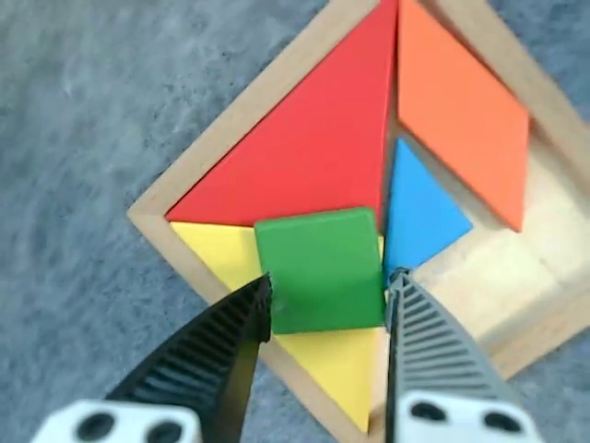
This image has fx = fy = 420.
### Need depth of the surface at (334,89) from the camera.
about 11.7 cm

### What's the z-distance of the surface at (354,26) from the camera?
about 11.3 cm

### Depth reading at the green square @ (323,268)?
about 12.0 cm

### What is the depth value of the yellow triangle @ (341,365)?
about 13.4 cm

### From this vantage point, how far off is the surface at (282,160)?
about 12.3 cm

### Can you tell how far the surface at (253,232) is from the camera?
about 12.8 cm

